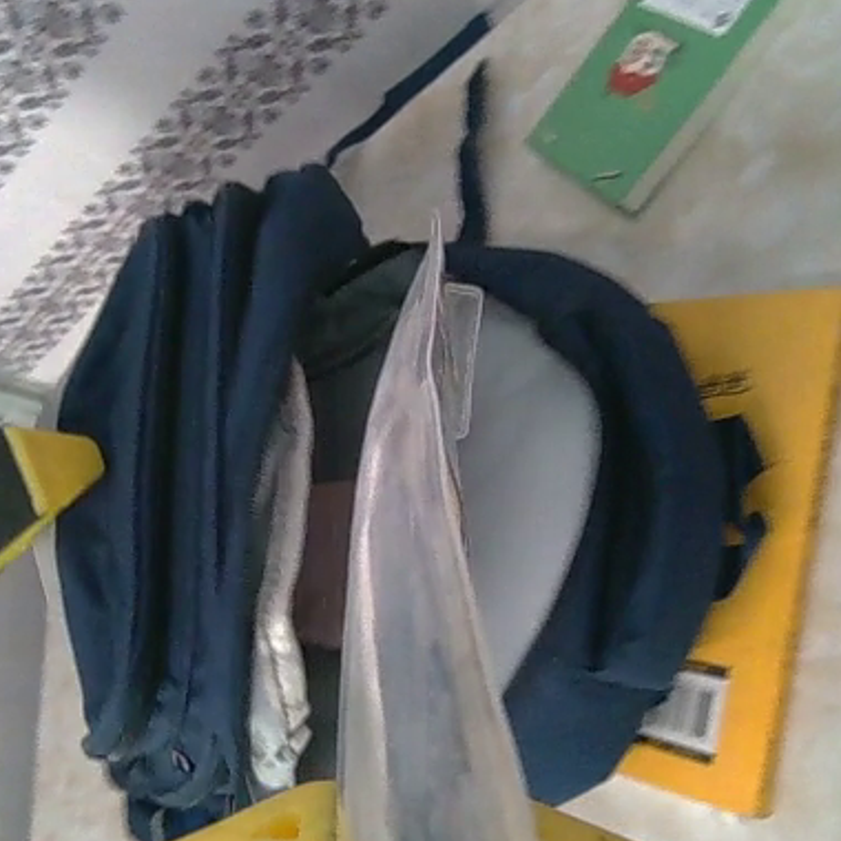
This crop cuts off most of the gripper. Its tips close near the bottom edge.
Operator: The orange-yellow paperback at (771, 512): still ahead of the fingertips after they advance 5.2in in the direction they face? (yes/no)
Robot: Yes
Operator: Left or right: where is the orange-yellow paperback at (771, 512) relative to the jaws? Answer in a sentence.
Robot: Compared with the jaws, the orange-yellow paperback at (771, 512) is off to the right.
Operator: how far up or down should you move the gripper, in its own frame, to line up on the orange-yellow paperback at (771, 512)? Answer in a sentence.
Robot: In the gripper's own frame, the vertical correction needed to align with the orange-yellow paperback at (771, 512) is 3.2in down.
